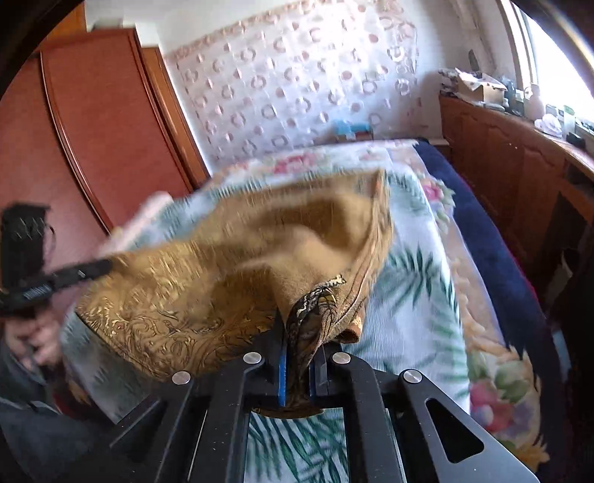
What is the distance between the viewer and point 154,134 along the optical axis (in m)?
1.089

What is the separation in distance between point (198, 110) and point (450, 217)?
2.324m

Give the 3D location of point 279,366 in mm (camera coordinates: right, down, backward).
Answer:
(-6, 44, -73)

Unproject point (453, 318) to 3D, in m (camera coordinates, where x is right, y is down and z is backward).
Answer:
(0.118, 0.056, -0.137)

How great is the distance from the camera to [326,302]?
100 millimetres

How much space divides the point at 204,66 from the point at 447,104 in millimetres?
2175

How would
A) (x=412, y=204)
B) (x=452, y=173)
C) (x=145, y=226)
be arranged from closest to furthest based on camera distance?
(x=412, y=204) < (x=145, y=226) < (x=452, y=173)

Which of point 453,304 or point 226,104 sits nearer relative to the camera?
point 453,304

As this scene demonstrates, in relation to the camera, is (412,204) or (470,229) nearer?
(412,204)

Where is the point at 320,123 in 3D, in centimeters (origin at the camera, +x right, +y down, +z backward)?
(20.6, -106.4, -187.8)

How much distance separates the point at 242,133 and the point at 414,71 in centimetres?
170.4

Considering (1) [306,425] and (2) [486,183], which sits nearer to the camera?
(1) [306,425]

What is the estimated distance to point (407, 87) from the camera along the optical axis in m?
1.460

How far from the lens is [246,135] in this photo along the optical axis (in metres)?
2.053

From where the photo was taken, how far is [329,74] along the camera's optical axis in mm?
1559

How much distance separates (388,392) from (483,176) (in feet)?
5.390

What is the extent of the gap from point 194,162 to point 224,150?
338 mm

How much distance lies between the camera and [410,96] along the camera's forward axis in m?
1.511

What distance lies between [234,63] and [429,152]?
5.848ft

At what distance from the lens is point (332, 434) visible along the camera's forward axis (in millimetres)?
101

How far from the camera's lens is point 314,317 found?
0.093 metres

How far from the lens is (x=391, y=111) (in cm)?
164.8

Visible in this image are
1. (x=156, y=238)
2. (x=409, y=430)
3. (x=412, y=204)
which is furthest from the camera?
(x=156, y=238)
